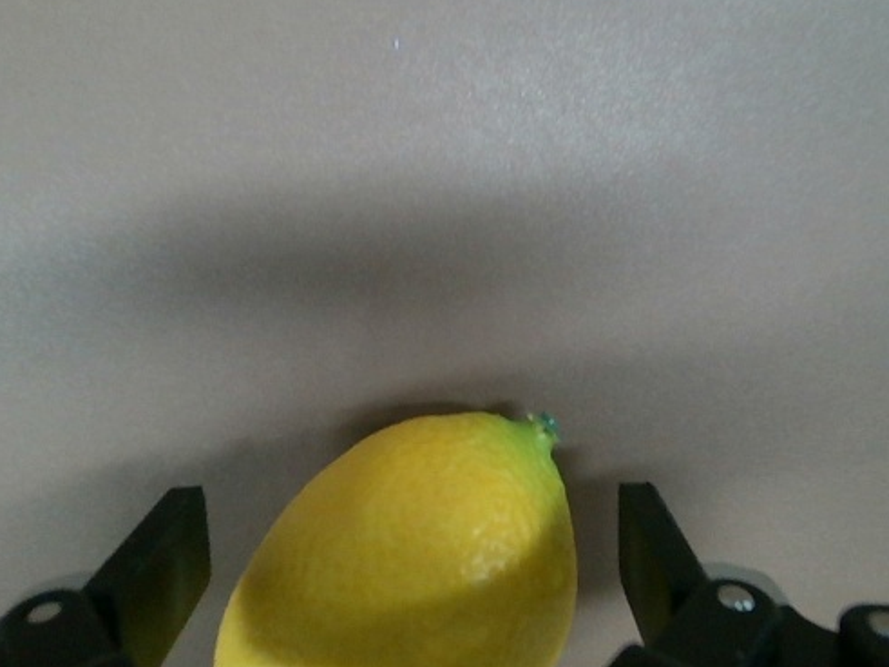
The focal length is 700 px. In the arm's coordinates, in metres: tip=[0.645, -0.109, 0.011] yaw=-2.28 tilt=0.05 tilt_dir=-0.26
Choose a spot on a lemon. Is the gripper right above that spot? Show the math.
Lemon: pixel (422, 555)
Where the gripper would land: (414, 495)
Offset right in the image ≈ 0.005 m
Offset up in the image ≈ 0.004 m
Image right, in the arm's axes = (cos(yaw), sin(yaw)) = (cos(-2.28), sin(-2.28)) = (-0.651, -0.759)
Image up, in the arm's axes = (-sin(yaw), cos(yaw)) = (0.759, -0.651)
Move = offset right × image right + offset up × image up = 0.005 × (-0.651, -0.759) + 0.004 × (0.759, -0.651) = (0.000, -0.006) m
Goal = tip + move = (0.645, -0.109) + (0.000, -0.006) = (0.645, -0.115) m
Distance to move = √(0.000² + (-0.006)²) = 0.006 m
Lined up (within 0.02 m)? 0.006 < 0.02, so yes
